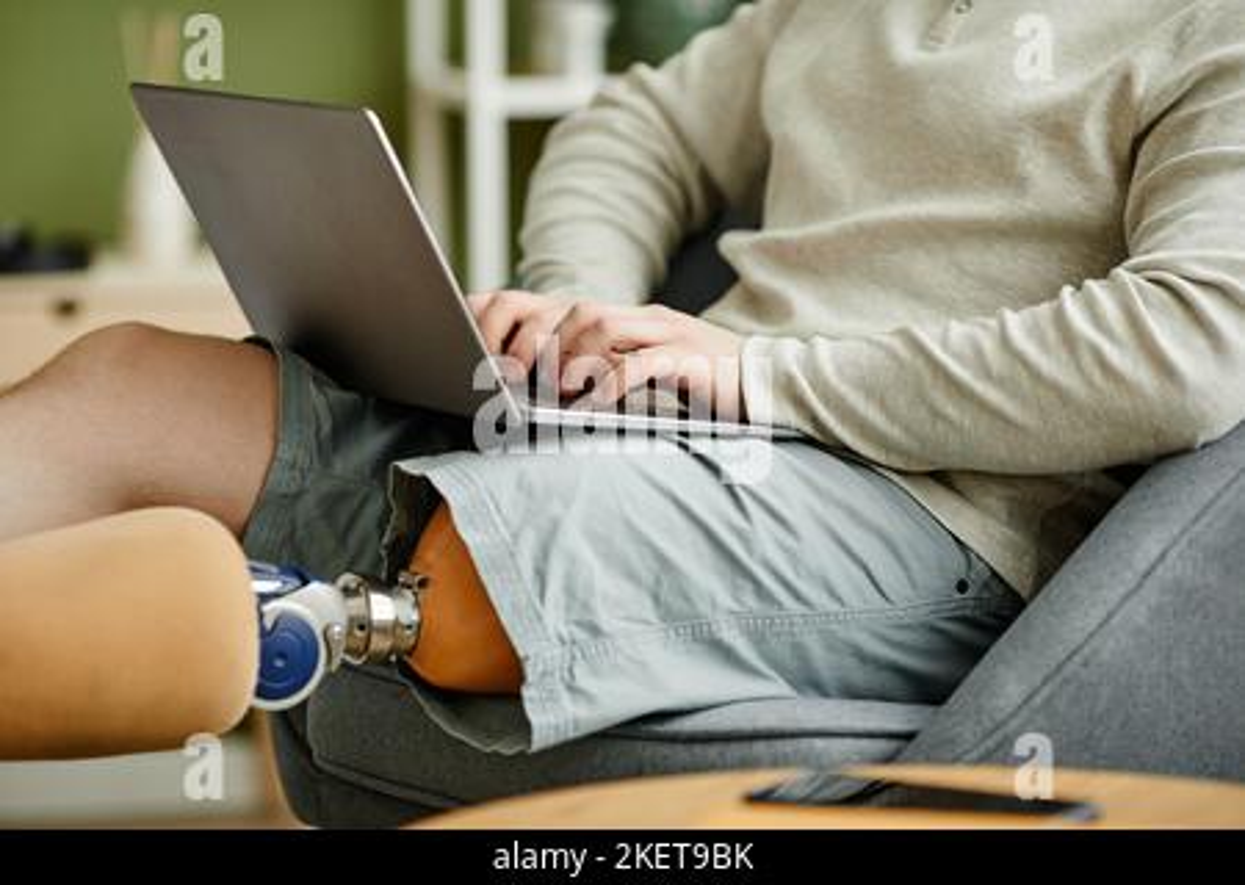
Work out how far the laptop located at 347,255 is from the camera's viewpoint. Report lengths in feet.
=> 6.5 feet
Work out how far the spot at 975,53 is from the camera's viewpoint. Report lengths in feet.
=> 7.1 feet
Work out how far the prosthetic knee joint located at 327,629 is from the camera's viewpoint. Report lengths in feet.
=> 6.0 feet
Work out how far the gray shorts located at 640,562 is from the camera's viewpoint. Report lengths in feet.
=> 6.2 feet
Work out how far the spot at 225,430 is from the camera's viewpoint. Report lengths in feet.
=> 6.6 feet
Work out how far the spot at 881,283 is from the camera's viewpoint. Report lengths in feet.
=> 7.0 feet
